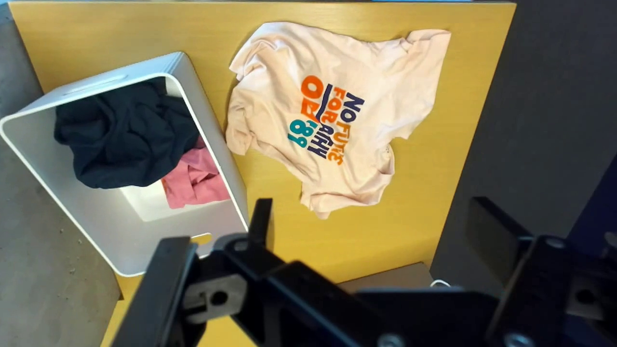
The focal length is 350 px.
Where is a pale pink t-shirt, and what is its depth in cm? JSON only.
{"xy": [333, 94], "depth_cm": 73.1}
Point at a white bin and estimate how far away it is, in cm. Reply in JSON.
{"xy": [123, 217], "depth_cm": 80.0}
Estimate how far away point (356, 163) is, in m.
0.83
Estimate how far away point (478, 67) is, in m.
0.74
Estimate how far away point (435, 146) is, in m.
0.84
